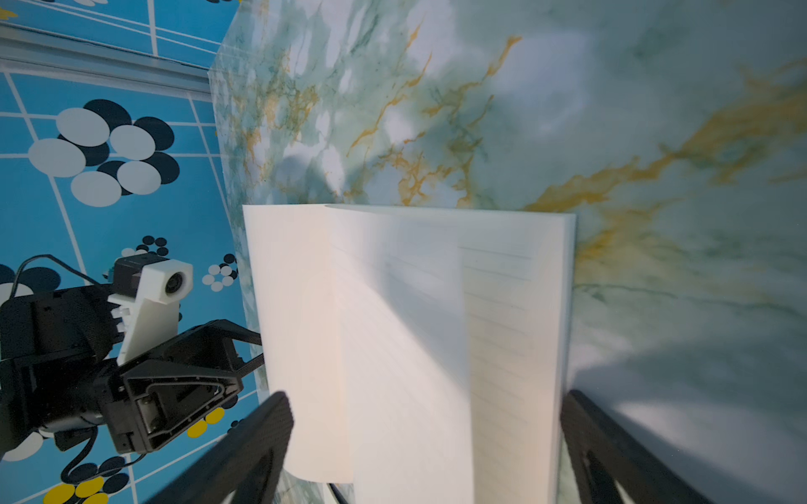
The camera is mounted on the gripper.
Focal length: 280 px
In the wrist view, the vertical jog that puts the tool tip in line with the lined page near (396, 259) is 18 millimetres up.
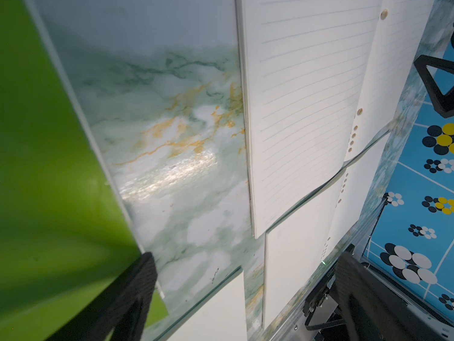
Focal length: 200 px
In the wrist view, the vertical jog that puts the tool tip in line with the notebook near (326, 58) is 76 millimetres up.
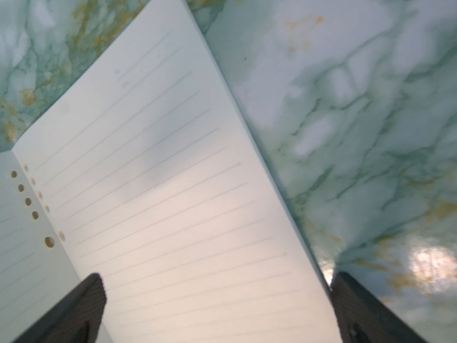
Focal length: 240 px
In the wrist view, the vertical jog that puts the tool tip in line with the notebook is 15 millimetres up.
